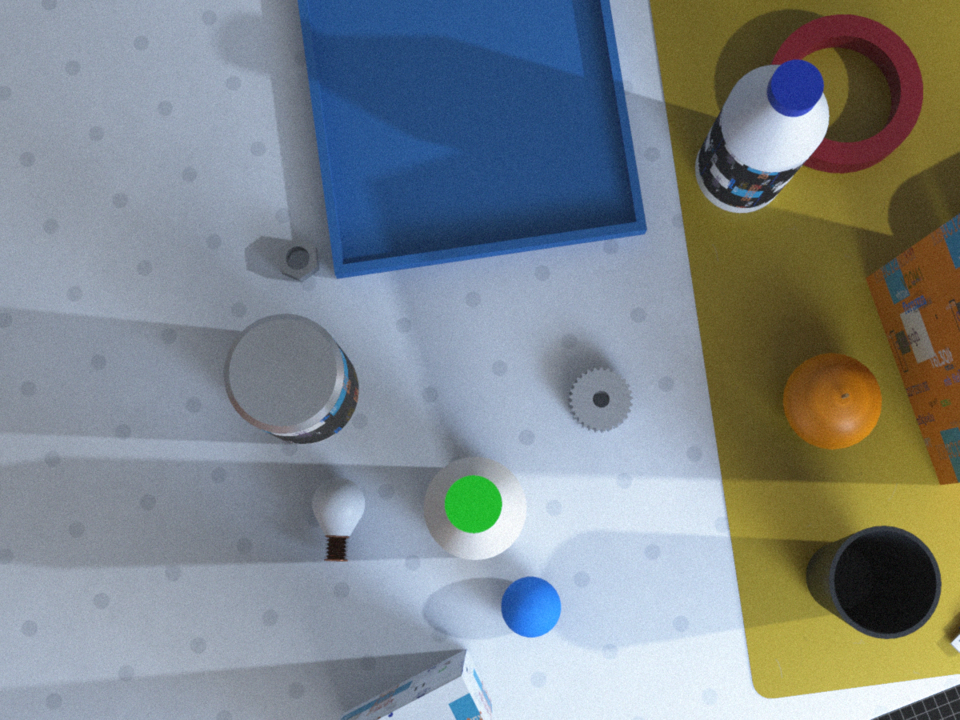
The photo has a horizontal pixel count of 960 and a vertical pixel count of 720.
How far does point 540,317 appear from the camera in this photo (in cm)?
98.2

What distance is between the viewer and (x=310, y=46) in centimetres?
99.1

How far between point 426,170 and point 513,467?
0.215 metres

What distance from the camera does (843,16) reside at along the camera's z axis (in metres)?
0.982

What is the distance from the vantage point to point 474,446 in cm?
97.1

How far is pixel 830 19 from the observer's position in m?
0.982

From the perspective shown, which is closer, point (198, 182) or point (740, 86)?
point (740, 86)

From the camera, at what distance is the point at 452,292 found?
3.230 ft

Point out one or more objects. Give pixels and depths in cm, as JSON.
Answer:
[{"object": "bulb", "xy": [338, 514], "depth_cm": 93.3}, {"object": "bottle", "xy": [762, 135], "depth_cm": 84.5}]

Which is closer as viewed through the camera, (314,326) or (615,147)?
(314,326)

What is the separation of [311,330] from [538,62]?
0.274 m

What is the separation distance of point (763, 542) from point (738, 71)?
1.082ft

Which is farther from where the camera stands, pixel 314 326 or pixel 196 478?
pixel 196 478

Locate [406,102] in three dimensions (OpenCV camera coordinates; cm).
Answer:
(-5.2, -18.1, 99.9)

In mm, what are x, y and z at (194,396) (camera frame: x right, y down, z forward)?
(-197, 25, 976)

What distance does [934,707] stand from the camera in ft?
6.145

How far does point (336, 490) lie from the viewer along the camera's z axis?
0.935 meters

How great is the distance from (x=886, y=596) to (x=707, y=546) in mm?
120
